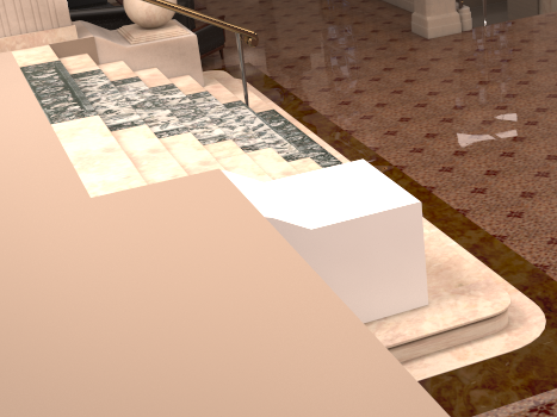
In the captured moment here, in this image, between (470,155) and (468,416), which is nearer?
(468,416)

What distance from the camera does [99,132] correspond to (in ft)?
23.5

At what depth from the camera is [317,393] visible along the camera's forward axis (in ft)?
12.9

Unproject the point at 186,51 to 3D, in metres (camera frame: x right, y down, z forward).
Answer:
(-0.86, -1.49, 10.18)

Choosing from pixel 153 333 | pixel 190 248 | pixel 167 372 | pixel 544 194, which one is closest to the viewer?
pixel 167 372

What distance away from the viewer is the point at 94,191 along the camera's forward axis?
20.3 ft

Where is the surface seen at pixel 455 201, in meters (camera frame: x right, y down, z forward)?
(1.33, -0.05, 7.83)

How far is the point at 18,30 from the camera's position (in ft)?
31.6

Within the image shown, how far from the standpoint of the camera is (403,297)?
6.05 m

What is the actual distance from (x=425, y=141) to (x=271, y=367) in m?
5.27

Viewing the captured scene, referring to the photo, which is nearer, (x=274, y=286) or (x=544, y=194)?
(x=274, y=286)

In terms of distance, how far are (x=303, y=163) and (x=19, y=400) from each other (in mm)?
4250

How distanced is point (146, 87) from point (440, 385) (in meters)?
4.45

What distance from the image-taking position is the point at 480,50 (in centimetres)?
1156

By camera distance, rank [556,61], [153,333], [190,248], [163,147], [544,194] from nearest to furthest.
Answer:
[153,333] < [190,248] < [163,147] < [544,194] < [556,61]

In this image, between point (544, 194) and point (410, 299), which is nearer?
point (410, 299)

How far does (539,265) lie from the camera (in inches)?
265

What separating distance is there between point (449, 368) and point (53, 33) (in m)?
5.54

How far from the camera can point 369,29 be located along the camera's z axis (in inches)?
512

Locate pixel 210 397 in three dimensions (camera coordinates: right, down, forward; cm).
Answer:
(-26, 72, 401)

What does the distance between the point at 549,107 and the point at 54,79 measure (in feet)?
14.3

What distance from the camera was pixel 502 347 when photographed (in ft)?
19.2

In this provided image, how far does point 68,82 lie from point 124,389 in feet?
15.5
